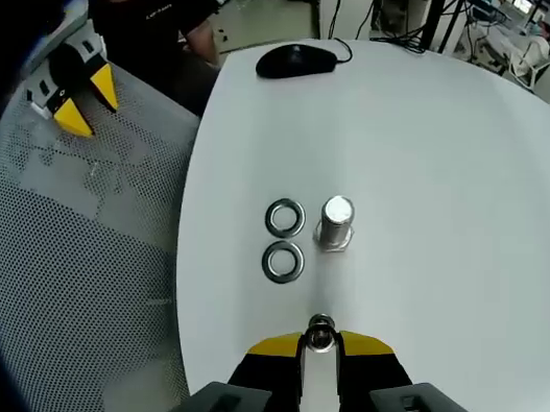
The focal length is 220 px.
- What would you say the width of the small steel washer at (280, 245) is (centimetres)? Leave out the unit.
= 3.5
- What depth does the camera see the black computer mouse at (287, 61) at (centimetres)? Leave out the unit.
= 22.1
- What distance is the small steel washer at (280, 245) from the camera at (centimetres)? Leave out the unit.
= 18.6
